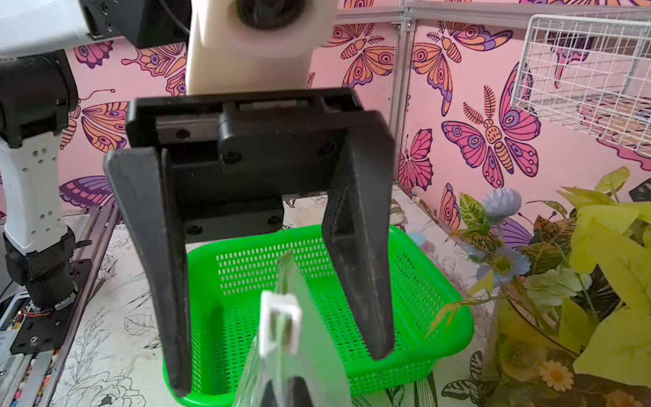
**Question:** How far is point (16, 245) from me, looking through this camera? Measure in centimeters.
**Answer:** I'd say 48.5 centimeters.

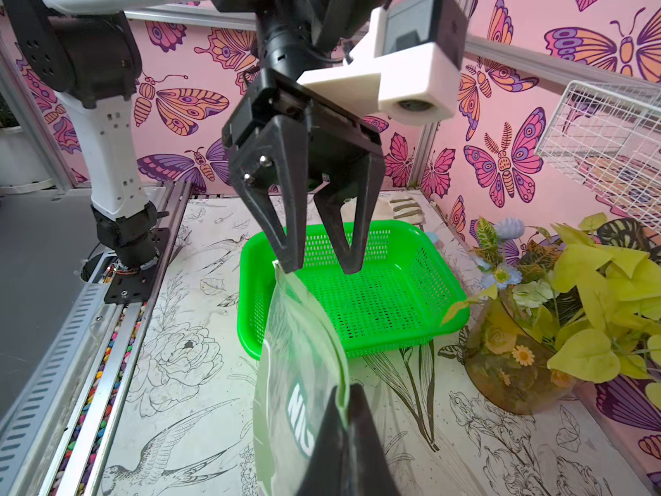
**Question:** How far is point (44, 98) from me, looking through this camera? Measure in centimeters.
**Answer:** I'd say 66.8 centimeters.

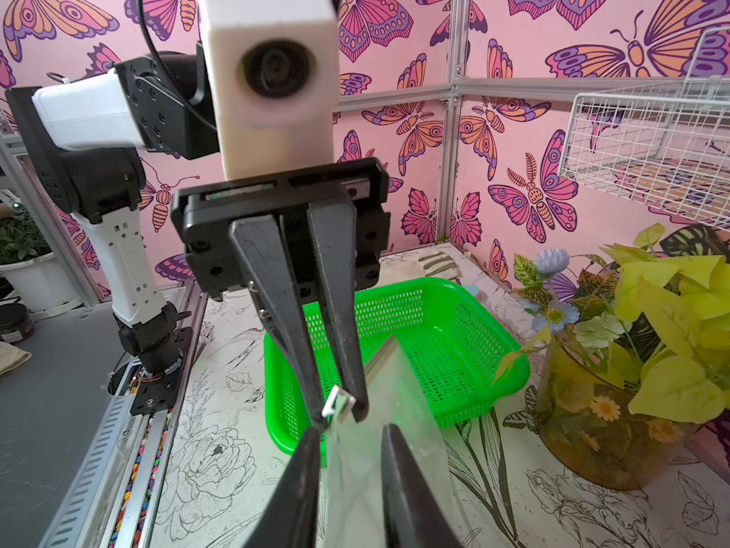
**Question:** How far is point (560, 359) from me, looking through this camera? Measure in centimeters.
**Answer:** I'd say 39.8 centimeters.

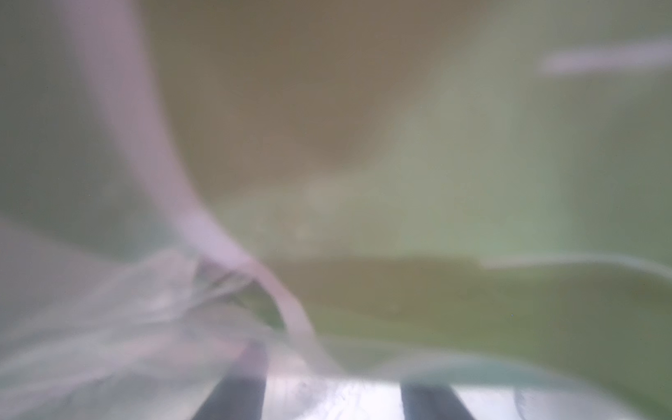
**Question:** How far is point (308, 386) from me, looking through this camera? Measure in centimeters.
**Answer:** I'd say 12.7 centimeters.

